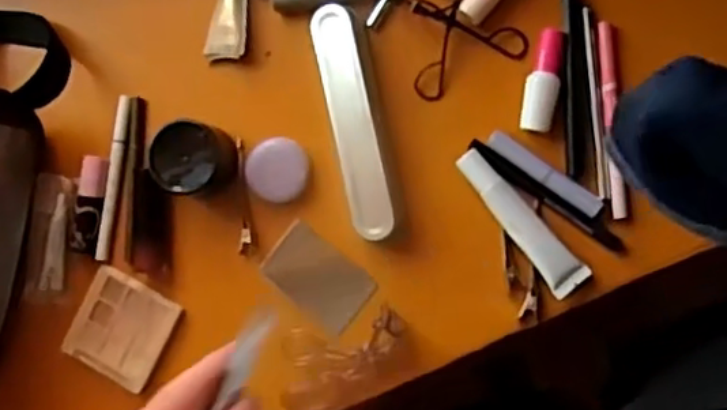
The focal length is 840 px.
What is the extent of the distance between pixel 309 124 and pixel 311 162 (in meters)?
0.028

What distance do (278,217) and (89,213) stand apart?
0.142 m

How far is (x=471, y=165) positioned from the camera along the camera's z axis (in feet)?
1.879

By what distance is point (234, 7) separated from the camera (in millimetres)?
609

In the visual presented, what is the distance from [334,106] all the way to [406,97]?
0.178 feet

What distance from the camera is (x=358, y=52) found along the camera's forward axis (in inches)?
23.19

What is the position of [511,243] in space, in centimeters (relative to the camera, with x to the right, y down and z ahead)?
(10.1, 2.6, 58.0)

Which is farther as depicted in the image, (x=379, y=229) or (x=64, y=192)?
(x=64, y=192)

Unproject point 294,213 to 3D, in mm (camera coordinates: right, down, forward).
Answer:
(-50, 6, 611)

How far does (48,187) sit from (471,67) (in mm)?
328

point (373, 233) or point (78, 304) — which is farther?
point (78, 304)

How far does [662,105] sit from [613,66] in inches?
12.78

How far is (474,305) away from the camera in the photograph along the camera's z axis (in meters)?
0.582

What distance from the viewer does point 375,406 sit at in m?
1.023

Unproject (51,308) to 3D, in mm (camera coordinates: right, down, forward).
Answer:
(-237, 78, 638)

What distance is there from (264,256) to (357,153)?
10.6 centimetres

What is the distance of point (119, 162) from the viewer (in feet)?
2.062

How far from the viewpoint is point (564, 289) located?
1.862 feet

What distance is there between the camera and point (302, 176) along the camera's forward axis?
0.607 metres

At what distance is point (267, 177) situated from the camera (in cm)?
60.5
